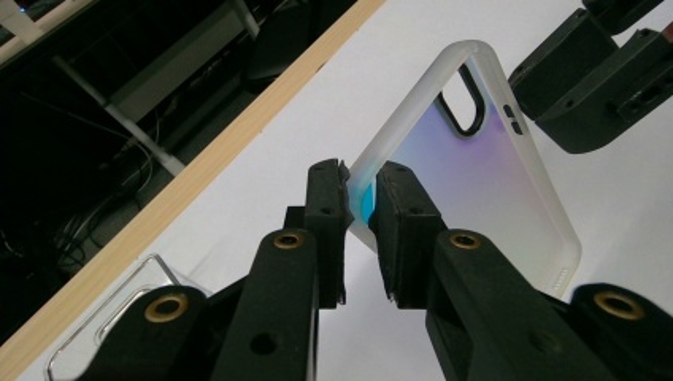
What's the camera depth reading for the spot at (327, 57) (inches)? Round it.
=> Approximately 20 inches.
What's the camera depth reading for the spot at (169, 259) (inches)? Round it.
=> Approximately 14 inches.
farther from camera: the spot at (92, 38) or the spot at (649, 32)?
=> The spot at (92, 38).
